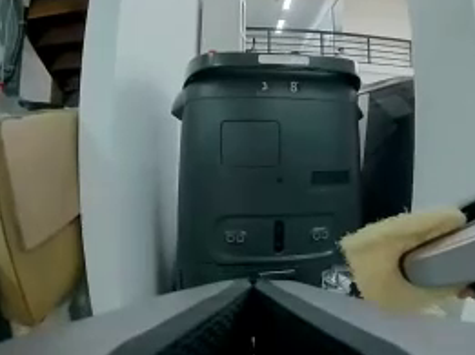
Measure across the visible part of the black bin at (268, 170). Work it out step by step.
Physical size ≈ 52.6 cm
Opposite edges: (180, 169), (362, 166)
Apparent size = √((362 − 180)² + (169 − 166)²) = 182 px
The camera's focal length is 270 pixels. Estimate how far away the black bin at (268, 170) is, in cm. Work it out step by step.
Depth = focal length × physical size / apparent size = 270 × 52.6 / 182 = 78.0 cm
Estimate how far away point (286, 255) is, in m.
0.730
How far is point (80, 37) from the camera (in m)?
2.071
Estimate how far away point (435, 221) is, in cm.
15.9
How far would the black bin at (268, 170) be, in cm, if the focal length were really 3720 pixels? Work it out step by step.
Depth = focal length × physical size / apparent size = 3720 × 52.6 / 182 = 1075.1 cm
